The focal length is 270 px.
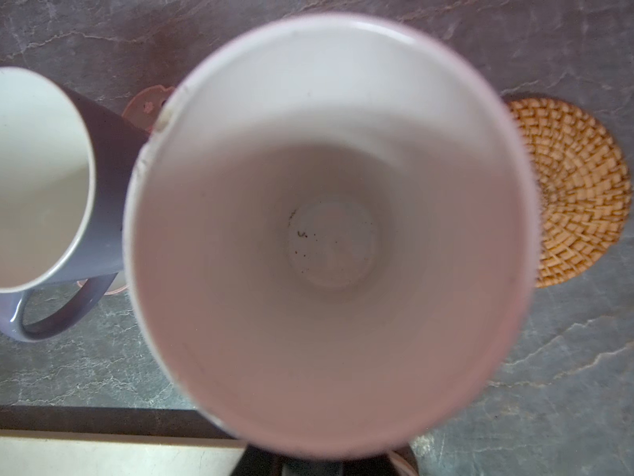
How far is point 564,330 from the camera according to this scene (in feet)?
0.568

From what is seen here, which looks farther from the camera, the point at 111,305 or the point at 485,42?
the point at 111,305

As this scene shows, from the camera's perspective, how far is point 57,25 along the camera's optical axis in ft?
0.656

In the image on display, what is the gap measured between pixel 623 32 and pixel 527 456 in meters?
0.252

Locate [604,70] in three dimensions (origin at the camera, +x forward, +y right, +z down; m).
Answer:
(0.167, 0.176, -0.096)

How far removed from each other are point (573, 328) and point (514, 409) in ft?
0.198

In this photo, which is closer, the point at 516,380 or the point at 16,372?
the point at 516,380

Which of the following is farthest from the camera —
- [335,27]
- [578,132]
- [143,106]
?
[143,106]

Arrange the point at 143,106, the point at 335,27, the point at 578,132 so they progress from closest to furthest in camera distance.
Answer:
the point at 335,27 < the point at 578,132 < the point at 143,106

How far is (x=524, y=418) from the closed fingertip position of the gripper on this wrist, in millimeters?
167

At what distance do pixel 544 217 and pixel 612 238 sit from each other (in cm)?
3.8

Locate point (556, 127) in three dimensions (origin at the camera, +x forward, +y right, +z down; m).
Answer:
(0.165, 0.144, -0.062)

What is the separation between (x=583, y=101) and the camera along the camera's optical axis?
169 mm

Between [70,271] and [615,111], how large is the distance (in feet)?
1.002

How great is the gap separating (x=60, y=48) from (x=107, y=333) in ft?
0.693

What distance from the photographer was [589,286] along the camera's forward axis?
6.74 inches

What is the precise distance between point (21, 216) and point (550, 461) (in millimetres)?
338

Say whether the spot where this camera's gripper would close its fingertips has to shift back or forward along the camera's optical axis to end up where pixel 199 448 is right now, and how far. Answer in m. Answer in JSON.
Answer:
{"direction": "forward", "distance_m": 0.088}

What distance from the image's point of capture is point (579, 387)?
0.173 metres

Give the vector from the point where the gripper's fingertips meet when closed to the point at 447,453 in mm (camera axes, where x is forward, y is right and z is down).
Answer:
(85, 88, 83)

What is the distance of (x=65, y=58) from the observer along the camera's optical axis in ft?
0.655

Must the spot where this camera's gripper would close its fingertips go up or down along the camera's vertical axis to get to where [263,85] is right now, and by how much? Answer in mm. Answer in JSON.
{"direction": "up", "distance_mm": 80}

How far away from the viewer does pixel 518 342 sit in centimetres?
17.6

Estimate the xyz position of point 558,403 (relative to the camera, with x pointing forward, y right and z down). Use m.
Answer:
(0.175, 0.152, 0.097)

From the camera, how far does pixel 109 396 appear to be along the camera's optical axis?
20.2 centimetres

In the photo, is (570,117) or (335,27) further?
(570,117)

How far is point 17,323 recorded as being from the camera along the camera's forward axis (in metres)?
0.124
